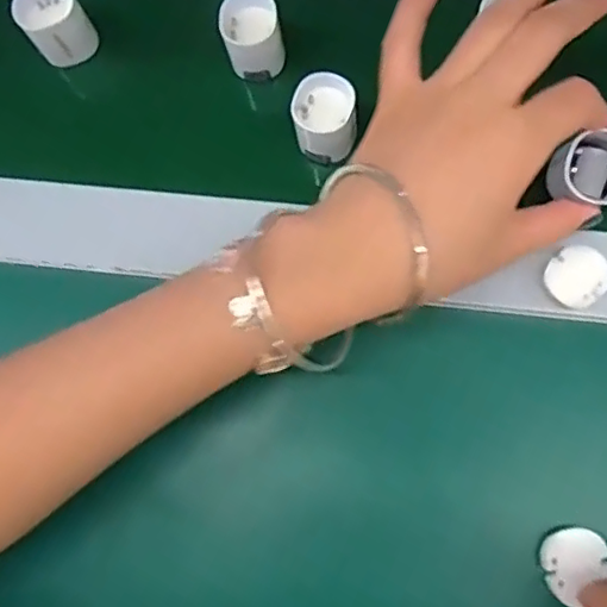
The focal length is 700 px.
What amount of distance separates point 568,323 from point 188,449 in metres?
0.177

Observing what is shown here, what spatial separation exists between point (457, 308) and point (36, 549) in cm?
20.2

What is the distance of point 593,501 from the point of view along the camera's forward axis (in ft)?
0.990

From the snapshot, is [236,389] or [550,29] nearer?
[550,29]

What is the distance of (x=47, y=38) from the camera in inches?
13.42

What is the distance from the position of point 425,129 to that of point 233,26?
14.2 centimetres

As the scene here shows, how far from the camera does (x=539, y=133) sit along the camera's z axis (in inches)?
9.21

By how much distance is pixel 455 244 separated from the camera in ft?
0.802

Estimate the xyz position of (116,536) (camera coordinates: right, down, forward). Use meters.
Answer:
(-0.080, 0.099, 0.319)

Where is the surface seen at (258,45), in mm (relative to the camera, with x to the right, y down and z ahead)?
(-22, -128, 334)

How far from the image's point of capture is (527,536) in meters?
0.310

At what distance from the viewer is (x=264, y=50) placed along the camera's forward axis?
0.338 m

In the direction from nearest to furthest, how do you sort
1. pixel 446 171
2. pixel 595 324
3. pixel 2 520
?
pixel 446 171
pixel 2 520
pixel 595 324

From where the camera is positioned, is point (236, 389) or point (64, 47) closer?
point (236, 389)

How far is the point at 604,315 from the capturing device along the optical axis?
300 millimetres

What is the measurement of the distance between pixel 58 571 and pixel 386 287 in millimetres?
187

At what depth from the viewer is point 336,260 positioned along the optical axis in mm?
238

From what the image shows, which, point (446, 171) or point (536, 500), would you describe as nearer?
point (446, 171)

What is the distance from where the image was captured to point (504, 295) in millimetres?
310

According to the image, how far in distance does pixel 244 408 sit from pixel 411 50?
170 mm

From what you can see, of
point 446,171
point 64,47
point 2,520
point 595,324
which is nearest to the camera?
point 446,171

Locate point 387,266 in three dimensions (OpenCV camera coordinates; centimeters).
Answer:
(2.9, -1.3, 23.9)

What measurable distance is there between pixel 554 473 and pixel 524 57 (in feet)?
0.581
